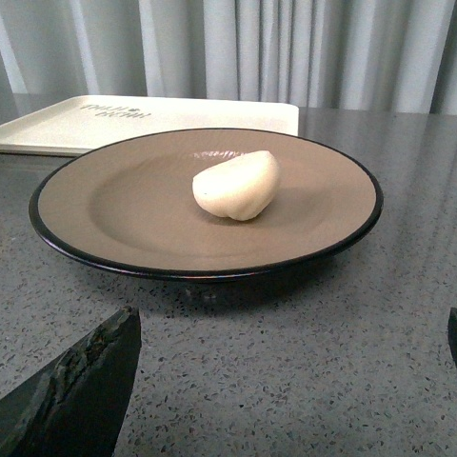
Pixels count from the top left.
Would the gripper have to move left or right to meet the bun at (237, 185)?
Left
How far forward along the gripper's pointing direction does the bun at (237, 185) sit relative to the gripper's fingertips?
About 13.9 centimeters
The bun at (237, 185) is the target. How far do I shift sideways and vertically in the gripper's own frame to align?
Left: 1.9 centimeters; down: 2.1 centimeters
